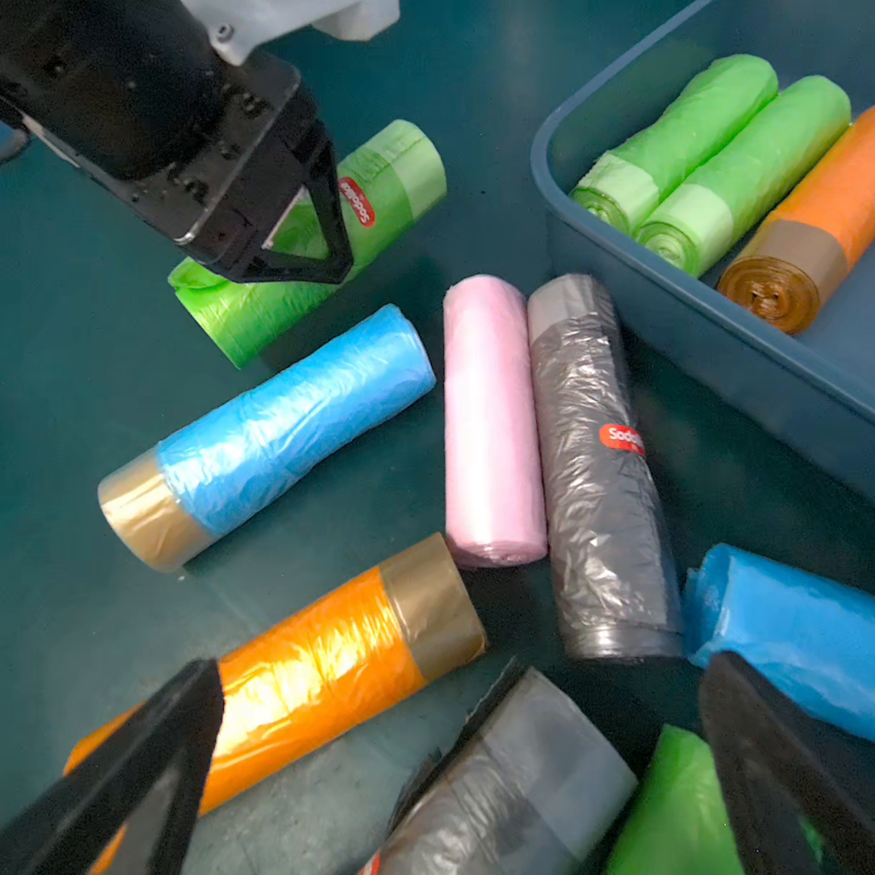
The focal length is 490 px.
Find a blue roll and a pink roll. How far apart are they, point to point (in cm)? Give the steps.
Blue roll: pixel (286, 432), depth ≈ 22.5 cm
Pink roll: pixel (491, 424), depth ≈ 21.6 cm
Difference in the image plane ≈ 9.3 cm
Depth difference = 22.5 − 21.6 = 0.9 cm
Distance = √(difference in the image plane² + depth difference²) = √(9.3² + 0.9²) = 9.3 cm
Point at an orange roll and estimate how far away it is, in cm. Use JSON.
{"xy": [332, 673], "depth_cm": 17.4}
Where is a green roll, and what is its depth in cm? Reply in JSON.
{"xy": [393, 182], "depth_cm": 24.5}
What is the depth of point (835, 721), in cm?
16.0
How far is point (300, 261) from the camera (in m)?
0.21
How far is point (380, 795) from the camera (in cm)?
18.8
